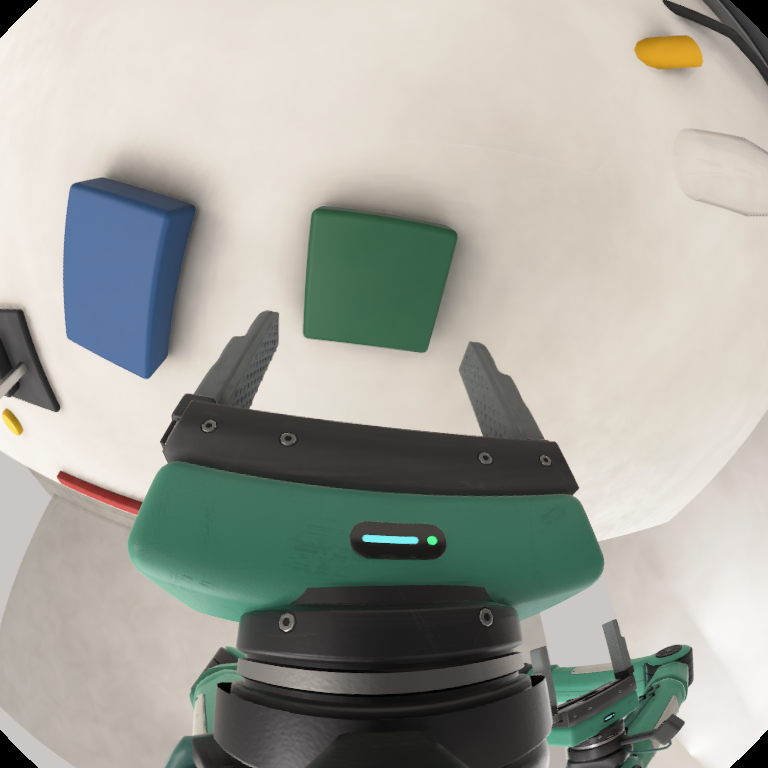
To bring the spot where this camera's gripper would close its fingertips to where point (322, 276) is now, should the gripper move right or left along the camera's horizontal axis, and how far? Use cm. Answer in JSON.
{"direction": "left", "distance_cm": 3.7}

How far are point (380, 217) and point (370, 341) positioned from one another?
0.093m

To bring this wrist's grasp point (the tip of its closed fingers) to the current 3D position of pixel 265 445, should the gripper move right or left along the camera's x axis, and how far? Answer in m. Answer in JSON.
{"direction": "left", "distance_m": 0.022}

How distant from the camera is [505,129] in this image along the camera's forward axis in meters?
0.162

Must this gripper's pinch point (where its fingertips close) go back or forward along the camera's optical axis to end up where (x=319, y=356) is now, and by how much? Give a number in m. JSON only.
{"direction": "forward", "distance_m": 0.114}

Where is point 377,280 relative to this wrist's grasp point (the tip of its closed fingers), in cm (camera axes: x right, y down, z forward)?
(0.1, -4.9, 4.4)

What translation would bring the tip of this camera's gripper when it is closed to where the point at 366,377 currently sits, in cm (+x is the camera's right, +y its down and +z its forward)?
(-1.1, 1.6, 13.0)

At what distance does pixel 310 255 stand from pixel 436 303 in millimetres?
95

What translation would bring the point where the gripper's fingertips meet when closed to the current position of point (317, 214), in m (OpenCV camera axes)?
(-0.037, -0.087, 0.014)

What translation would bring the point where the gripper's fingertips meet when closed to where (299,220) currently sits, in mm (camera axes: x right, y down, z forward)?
(-58, -99, 41)

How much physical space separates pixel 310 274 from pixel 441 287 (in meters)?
0.092

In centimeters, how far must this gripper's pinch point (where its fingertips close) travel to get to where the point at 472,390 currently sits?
5.7

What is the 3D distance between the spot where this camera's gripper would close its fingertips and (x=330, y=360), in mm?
125

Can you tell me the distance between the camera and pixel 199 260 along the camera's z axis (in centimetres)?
21.5

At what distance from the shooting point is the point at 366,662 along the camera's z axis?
0.103 feet

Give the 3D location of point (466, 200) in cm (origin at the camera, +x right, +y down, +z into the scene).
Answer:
(6.1, -13.6, 19.8)

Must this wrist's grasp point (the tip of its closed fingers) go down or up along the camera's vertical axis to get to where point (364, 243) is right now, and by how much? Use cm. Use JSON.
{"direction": "up", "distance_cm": 7.0}

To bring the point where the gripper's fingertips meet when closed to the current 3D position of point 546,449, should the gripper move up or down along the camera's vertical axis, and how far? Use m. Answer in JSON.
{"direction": "down", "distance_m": 0.043}

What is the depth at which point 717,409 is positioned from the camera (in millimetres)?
365

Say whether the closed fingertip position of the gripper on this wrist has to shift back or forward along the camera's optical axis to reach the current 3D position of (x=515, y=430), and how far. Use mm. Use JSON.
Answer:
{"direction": "back", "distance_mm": 53}
